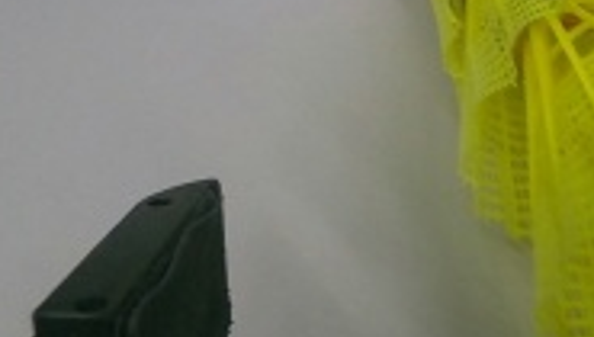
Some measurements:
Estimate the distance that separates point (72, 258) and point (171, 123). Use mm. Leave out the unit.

36

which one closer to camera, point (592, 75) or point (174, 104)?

point (592, 75)

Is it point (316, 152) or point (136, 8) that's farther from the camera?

point (136, 8)

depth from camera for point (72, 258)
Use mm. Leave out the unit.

138

